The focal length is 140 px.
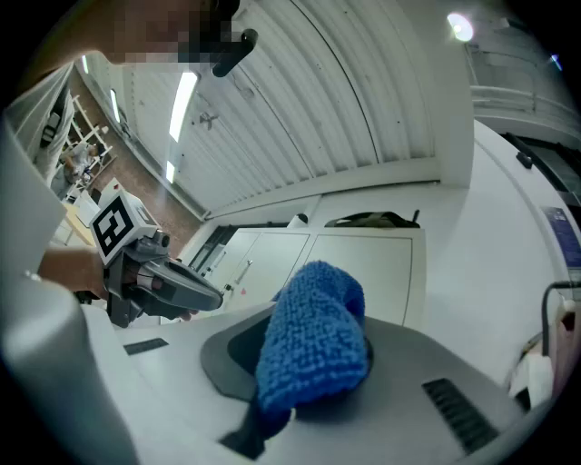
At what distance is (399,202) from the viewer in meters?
0.86

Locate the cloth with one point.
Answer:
(314, 340)

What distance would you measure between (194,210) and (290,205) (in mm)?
4369

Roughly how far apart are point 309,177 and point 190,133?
7.401ft

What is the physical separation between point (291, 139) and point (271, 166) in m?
0.53

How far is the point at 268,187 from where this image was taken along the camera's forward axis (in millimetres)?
2128

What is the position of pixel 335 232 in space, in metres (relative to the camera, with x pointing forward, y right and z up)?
(0.397, 0.130, -0.003)

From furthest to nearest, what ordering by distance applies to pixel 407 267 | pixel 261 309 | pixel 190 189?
pixel 190 189 > pixel 407 267 > pixel 261 309

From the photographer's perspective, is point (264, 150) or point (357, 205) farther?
point (264, 150)

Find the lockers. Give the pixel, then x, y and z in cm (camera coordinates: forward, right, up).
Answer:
[364,264], at (28.6, 16.5, -7.4)

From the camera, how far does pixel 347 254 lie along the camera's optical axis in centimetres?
32.9

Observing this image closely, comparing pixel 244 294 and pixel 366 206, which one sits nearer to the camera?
pixel 244 294

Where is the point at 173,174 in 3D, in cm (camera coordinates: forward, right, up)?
(258.8, -286.6, 139.4)

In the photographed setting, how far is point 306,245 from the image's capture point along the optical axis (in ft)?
1.41

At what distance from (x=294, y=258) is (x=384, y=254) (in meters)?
0.25

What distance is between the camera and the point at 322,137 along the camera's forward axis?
3.762 feet

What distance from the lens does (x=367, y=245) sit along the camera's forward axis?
0.31 metres

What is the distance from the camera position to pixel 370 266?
274 millimetres

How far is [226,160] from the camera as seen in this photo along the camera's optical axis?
200.6cm
